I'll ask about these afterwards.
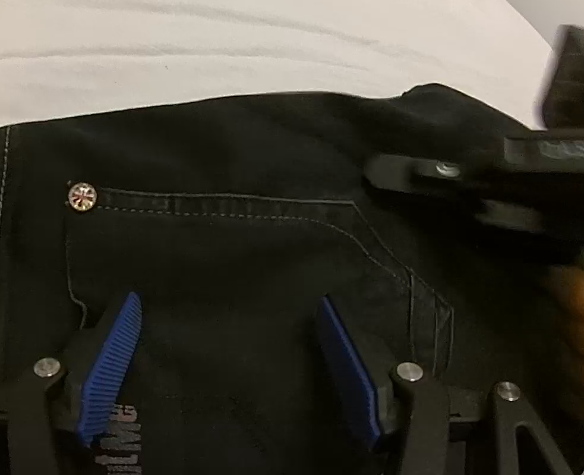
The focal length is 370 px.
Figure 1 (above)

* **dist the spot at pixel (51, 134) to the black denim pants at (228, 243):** 3.9 inches
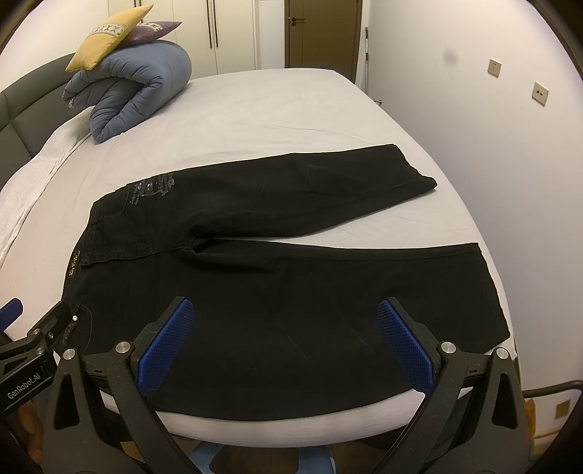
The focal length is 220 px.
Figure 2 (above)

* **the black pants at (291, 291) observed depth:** 12.8 inches
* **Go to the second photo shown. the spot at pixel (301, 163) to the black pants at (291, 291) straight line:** 11.8 inches
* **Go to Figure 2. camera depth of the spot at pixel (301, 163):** 19.1 inches
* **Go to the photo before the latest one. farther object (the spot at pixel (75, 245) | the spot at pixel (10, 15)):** the spot at pixel (10, 15)
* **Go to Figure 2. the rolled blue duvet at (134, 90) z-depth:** 26.4 inches
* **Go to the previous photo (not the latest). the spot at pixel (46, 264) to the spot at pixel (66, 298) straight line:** 0.7 inches
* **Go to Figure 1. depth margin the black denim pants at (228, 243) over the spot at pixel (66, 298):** 1.2 inches
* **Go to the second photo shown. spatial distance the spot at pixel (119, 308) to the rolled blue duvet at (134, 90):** 39.1 inches
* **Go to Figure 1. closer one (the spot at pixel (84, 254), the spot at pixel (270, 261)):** the spot at pixel (84, 254)
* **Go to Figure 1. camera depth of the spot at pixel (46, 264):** 4.7 inches
